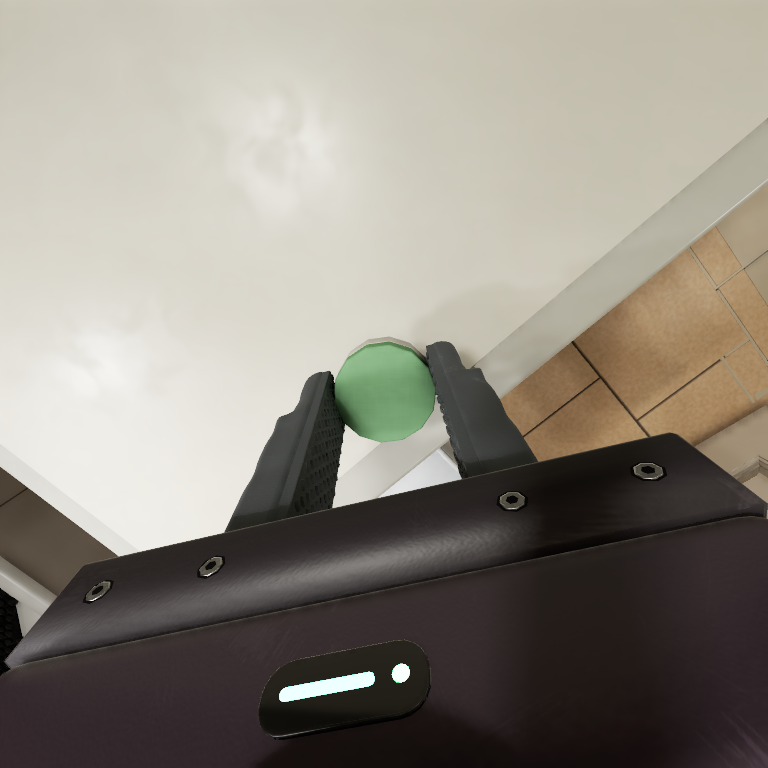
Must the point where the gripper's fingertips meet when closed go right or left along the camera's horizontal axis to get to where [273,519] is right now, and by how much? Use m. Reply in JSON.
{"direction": "left", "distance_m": 0.025}

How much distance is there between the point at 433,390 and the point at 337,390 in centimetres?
3.9

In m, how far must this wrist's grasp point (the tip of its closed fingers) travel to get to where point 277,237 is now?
0.10

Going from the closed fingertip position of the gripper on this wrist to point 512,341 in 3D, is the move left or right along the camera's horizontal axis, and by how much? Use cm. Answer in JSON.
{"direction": "right", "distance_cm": 7.1}

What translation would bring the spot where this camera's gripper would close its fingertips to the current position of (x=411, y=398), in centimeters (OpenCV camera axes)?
(1.1, 0.6, -1.3)

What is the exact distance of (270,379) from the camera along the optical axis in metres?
0.24

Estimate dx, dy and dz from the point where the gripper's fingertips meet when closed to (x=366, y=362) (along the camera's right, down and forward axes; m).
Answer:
(-0.007, -0.008, -0.018)

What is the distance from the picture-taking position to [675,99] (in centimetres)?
19.8

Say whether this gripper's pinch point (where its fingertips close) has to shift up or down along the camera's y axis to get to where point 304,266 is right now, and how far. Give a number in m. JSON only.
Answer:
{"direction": "up", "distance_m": 0.061}

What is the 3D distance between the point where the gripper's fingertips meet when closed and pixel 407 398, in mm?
18

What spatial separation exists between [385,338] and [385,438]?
0.04 metres

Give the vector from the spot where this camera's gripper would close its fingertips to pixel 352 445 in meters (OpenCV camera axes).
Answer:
(-0.019, 0.037, 0.068)

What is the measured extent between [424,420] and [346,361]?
0.131ft

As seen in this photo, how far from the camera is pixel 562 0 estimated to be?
18.7 cm

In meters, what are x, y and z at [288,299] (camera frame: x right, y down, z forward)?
(-0.051, -0.045, 0.228)

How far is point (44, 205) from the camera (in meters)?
0.21

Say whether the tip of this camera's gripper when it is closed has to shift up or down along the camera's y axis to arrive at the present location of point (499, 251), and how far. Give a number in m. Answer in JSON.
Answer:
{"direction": "up", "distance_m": 0.068}

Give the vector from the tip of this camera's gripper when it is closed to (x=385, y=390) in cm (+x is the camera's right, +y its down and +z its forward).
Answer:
(0.0, 0.3, -1.4)

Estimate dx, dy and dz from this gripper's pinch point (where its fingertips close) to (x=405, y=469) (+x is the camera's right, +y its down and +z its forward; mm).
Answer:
(13, 53, 74)

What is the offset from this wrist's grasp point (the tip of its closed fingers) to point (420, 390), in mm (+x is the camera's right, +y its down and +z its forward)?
(14, 3, -15)
